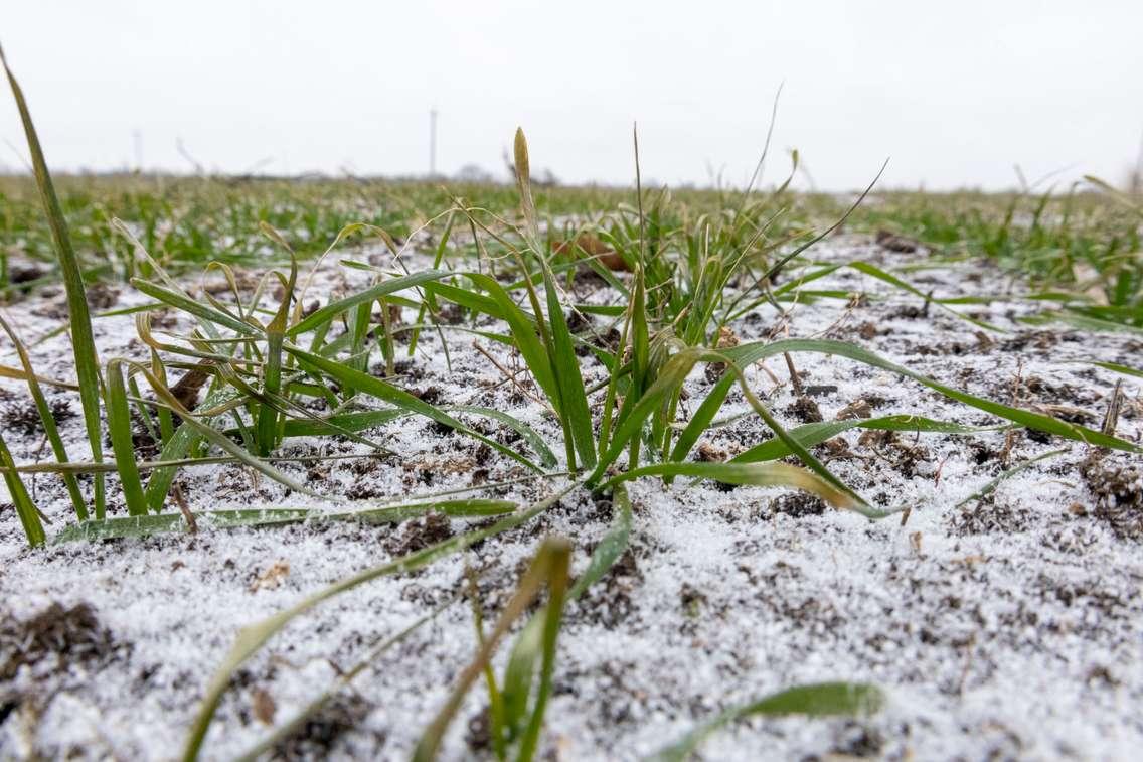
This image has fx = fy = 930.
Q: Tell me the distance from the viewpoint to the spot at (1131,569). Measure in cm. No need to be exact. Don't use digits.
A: Nineteen centimetres.
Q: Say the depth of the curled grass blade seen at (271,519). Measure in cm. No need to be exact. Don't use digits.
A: Twenty-one centimetres.
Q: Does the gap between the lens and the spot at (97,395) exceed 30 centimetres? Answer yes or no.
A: No.
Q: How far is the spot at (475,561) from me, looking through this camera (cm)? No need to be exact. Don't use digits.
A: Twenty centimetres.
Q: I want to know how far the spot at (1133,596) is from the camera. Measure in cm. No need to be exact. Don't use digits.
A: Eighteen centimetres.
